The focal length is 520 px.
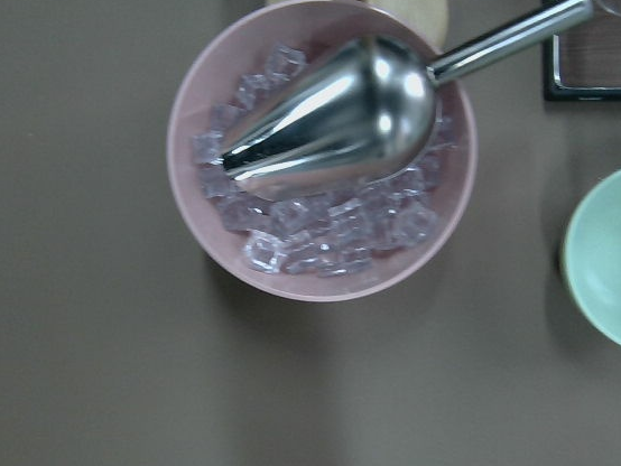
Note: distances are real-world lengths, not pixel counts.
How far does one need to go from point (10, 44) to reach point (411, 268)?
0.407 m

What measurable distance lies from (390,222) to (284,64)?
14.0 centimetres

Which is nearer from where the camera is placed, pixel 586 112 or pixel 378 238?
pixel 378 238

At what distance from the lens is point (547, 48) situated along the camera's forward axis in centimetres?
42.1

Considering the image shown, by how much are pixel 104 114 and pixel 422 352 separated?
1.103 ft

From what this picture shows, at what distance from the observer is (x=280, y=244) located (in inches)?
14.84

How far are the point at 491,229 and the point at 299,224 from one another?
160 millimetres

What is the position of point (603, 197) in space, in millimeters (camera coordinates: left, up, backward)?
(-215, 26, -377)

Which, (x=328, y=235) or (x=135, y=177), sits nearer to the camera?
(x=328, y=235)

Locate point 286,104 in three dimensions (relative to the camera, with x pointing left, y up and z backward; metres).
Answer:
(0.015, 0.083, -0.336)

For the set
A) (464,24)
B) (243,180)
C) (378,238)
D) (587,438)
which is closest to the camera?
(243,180)

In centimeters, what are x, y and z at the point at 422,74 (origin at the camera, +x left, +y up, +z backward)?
(-6.8, 9.7, -31.8)

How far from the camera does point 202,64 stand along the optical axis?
0.355 metres

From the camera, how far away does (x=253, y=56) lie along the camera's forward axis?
38.5cm

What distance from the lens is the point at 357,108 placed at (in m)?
0.321

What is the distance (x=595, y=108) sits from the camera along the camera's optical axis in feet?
1.373

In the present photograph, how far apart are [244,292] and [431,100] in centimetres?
21.5

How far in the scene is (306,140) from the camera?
331mm

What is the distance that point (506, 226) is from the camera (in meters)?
0.418

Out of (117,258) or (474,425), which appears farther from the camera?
(117,258)

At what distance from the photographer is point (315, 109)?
0.327 metres

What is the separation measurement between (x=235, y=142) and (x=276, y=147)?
3.2cm

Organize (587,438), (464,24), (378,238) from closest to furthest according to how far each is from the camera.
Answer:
(378,238), (587,438), (464,24)
